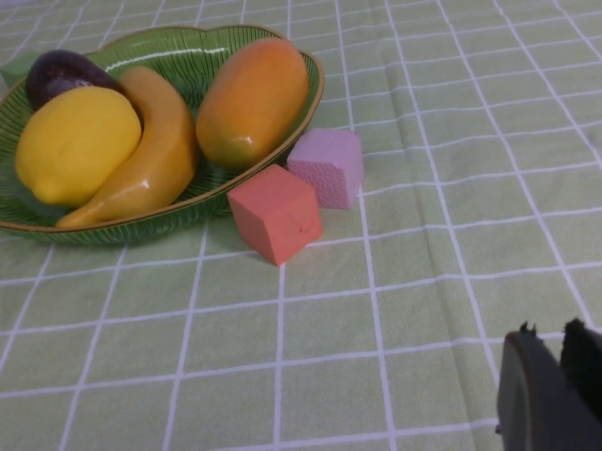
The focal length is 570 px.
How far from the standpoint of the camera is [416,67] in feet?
1.480

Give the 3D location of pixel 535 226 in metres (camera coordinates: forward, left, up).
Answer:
(0.303, -0.127, 0.000)

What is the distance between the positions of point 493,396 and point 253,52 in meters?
0.255

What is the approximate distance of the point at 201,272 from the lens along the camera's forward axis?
321mm

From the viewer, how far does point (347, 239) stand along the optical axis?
321 mm

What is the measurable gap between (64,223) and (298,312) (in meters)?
0.144

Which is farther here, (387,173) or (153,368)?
(387,173)

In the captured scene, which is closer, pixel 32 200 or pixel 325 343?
pixel 325 343

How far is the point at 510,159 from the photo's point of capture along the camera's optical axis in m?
0.348

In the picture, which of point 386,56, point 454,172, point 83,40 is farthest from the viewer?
point 83,40

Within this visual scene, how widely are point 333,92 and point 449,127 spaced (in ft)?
0.342

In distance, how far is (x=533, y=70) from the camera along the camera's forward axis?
41.9 centimetres

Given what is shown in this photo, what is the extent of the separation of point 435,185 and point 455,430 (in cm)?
15.9

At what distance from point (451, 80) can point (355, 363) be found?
0.259 meters

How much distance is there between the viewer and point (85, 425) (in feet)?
0.857

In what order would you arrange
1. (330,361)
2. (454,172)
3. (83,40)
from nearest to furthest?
1. (330,361)
2. (454,172)
3. (83,40)

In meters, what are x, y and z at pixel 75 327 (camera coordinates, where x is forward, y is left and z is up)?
(0.307, 0.119, -0.054)

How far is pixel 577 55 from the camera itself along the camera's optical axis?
423 millimetres

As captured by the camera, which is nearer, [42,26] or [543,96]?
[543,96]

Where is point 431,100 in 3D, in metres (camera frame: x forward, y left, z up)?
(0.413, -0.095, 0.091)

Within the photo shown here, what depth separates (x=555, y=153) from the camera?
0.345m

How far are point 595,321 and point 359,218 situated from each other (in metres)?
0.136

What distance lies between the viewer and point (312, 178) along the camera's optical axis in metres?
0.329
